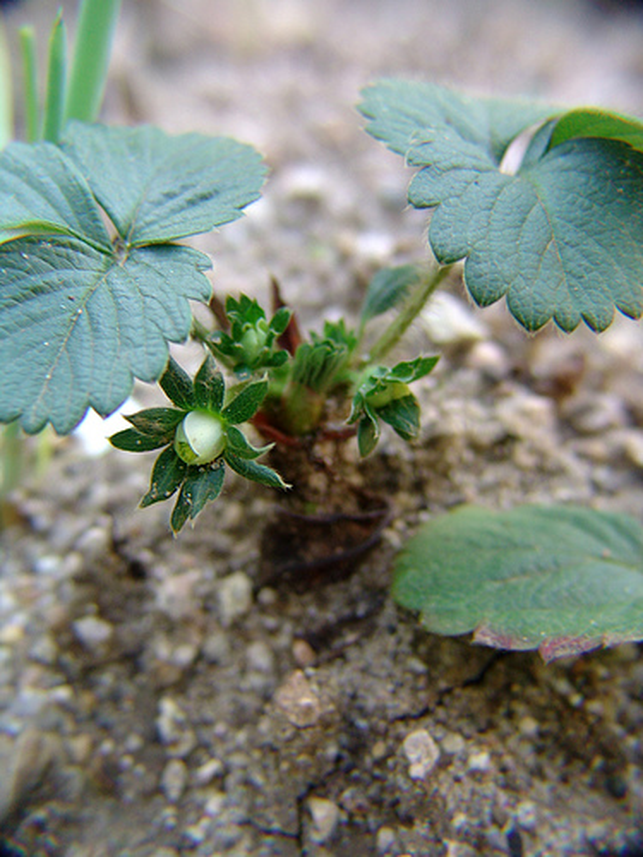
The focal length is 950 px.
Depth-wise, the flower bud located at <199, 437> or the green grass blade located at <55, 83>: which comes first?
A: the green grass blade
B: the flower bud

B

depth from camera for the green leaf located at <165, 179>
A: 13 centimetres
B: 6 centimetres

A

